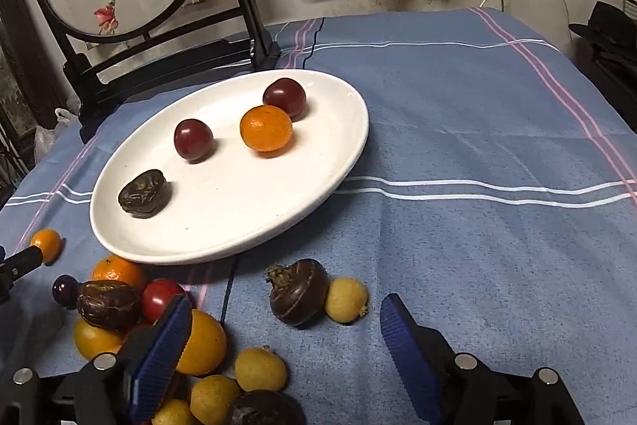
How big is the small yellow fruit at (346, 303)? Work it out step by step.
Real size ≈ 2.5 cm
Edge pixels: (342, 324), (352, 277)
Size in pixels = √((352 − 342)² + (324 − 277)²) = 48 px
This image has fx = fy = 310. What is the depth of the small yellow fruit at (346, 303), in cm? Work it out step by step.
Depth = focal length × real size ÷ size in pixels = 310 × 2.5 ÷ 48 = 16.1 cm
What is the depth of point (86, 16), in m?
0.343
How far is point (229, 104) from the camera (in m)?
0.337
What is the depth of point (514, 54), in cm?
29.4
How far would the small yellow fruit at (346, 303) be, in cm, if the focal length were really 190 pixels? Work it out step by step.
Depth = focal length × real size ÷ size in pixels = 190 × 2.5 ÷ 48 = 9.9 cm
